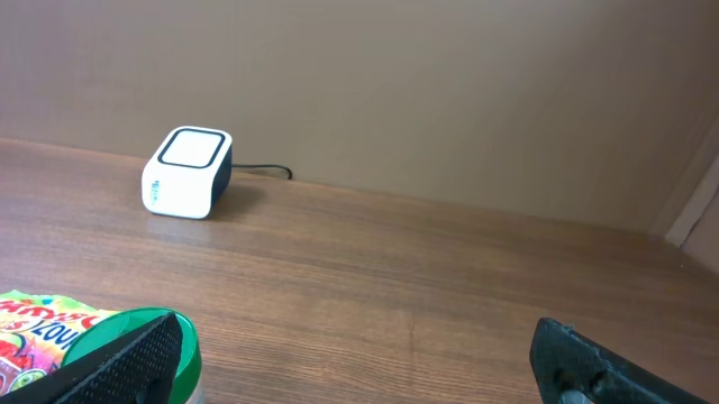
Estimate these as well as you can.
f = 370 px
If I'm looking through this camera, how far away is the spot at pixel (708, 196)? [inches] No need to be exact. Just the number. 24
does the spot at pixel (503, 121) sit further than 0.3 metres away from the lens yes
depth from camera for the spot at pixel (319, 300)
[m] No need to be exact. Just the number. 0.37
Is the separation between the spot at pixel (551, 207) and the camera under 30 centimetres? no
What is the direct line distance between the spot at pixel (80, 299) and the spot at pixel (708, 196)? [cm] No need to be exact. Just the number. 88
